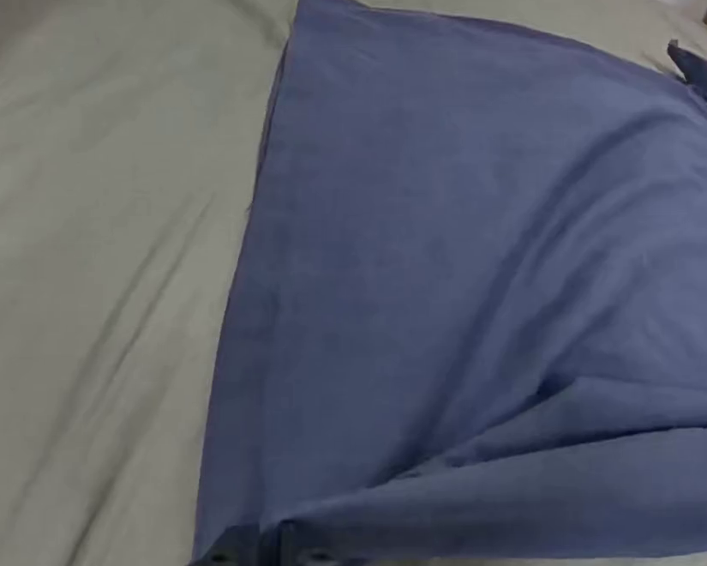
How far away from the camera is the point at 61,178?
221 mm

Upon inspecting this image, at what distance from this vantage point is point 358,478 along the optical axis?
0.498ft

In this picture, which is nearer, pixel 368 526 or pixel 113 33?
pixel 368 526

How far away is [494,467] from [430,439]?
0.083 feet

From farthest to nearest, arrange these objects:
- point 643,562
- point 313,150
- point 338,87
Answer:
1. point 338,87
2. point 313,150
3. point 643,562

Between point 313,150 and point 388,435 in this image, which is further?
point 313,150

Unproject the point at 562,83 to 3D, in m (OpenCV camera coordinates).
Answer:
(0.183, -0.171, 0.380)

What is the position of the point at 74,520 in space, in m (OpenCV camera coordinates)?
(-0.085, 0.074, 0.122)

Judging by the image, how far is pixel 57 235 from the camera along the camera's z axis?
0.20 metres

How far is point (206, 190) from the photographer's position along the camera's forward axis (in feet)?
0.74

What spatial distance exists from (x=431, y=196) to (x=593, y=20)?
0.54 m

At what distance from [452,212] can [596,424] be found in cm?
12.0

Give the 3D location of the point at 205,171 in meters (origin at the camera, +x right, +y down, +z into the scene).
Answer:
(-0.073, -0.058, 0.235)

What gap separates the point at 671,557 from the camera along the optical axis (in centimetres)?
15.4

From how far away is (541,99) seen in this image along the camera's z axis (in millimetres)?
349

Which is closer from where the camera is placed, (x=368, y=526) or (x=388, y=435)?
(x=368, y=526)

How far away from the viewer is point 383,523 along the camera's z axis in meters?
0.14

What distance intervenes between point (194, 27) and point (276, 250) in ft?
0.87

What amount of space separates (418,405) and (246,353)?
0.07m

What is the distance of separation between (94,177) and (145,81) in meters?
0.11

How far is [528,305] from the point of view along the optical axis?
20.9cm

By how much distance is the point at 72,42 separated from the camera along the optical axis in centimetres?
33.1

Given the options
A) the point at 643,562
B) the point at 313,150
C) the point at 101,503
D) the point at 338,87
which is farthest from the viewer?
the point at 338,87
